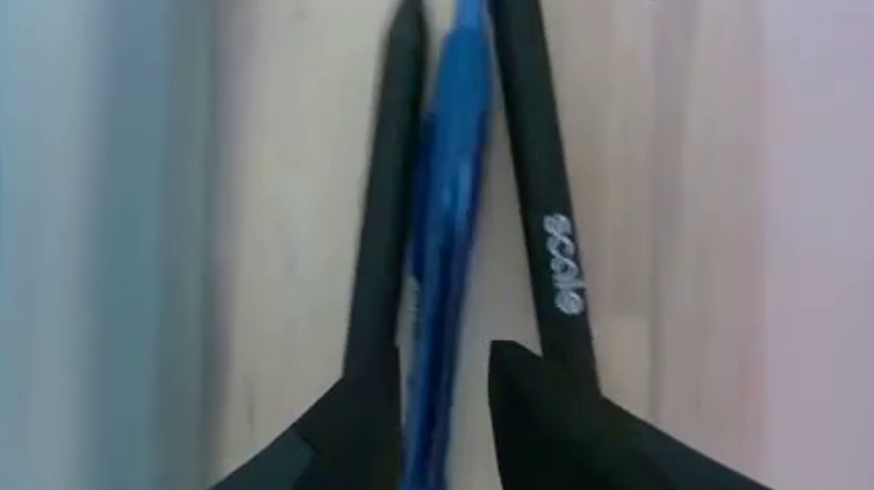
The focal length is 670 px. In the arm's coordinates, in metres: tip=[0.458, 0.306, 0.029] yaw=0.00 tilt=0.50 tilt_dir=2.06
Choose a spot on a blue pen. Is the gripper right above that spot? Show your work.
Blue pen: pixel (440, 232)
Spot straight below the gripper: (451, 367)
Offset right in the picture: about -0.001 m
Offset up in the picture: about 0.024 m
Picture right, in the arm's axes = (cos(yaw), sin(yaw)) = (cos(0.00), sin(0.00)) = (1.000, 0.000)
Picture up, in the arm's axes = (-sin(yaw), cos(yaw)) = (0.000, 1.000)
Move = offset right * picture right + offset up * picture up = -0.001 * (1.000, 0.000) + 0.024 * (0.000, 1.000) = (-0.001, 0.024) m
Goal = tip + move = (0.458, 0.306) + (-0.001, 0.024) = (0.457, 0.330) m
Length of the move = sqrt((-0.001)^2 + 0.024^2) = 0.024 m
Lined up (within 0.02 m)? 0.024 >= 0.02, so no
